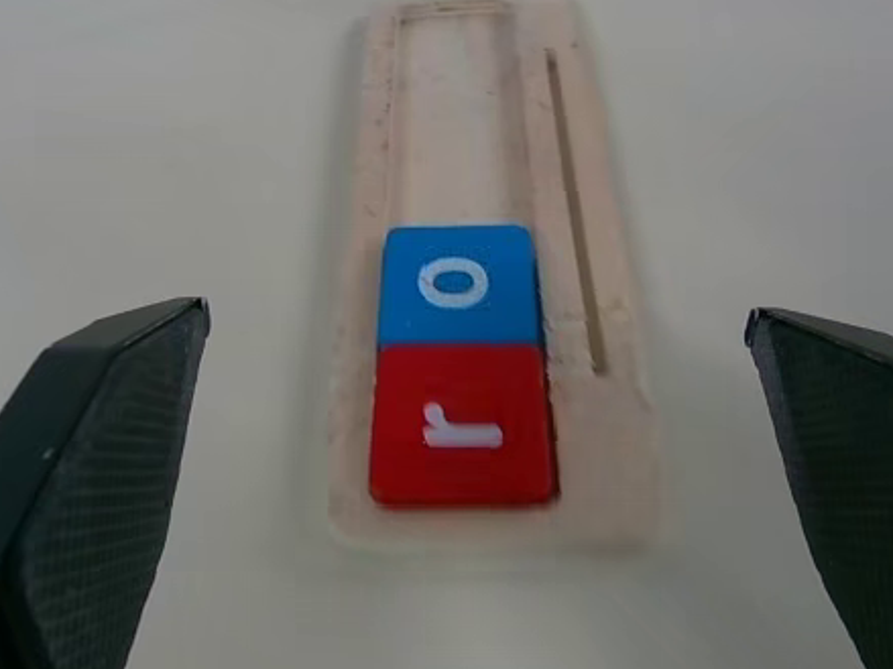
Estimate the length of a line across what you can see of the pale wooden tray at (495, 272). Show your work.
Physical span ≈ 5.9 cm
Opposite edges: (344, 272), (631, 272)
Span in the image = 631 − 344 = 287 px
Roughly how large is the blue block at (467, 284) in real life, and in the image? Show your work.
Physical span ≈ 2.9 cm
Opposite edges: (381, 287), (536, 283)
Span in the image = √((536 − 381)² + (287 − 283)²) = 155 px
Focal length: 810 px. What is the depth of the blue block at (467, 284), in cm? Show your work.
Distance from the camera = focal length × physical span ÷ span in the image = 810 × 2.9 ÷ 155 = 15.2 cm
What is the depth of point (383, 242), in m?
0.17
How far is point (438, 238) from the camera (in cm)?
16.1
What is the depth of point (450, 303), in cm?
14.9
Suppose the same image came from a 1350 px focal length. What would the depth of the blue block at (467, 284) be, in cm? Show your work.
Distance from the camera = focal length × physical span ÷ span in the image = 1350 × 2.9 ÷ 155 = 25.3 cm
